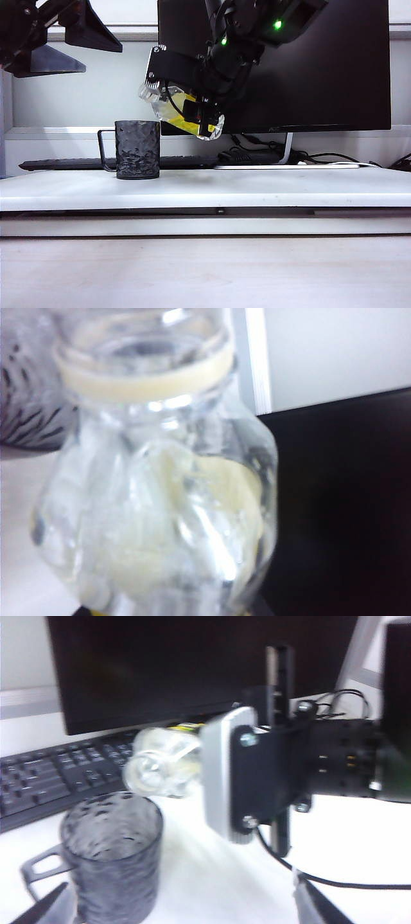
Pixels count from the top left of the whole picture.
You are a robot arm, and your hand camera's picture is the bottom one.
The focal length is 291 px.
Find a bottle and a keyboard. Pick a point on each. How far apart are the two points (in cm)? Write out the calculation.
Bottle: at (161, 770), depth ≈ 20.3 cm
Keyboard: at (58, 777), depth ≈ 37.5 cm
Offset across the image ≈ 16.0 cm
Depth offset = 37.5 − 20.3 = 17.2 cm
Straight-line distance = √(offset across the image² + depth offset²) = √(16.0² + 17.2²) = 23.5 cm
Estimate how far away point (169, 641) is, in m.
0.366
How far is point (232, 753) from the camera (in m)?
0.151
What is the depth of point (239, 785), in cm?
15.4
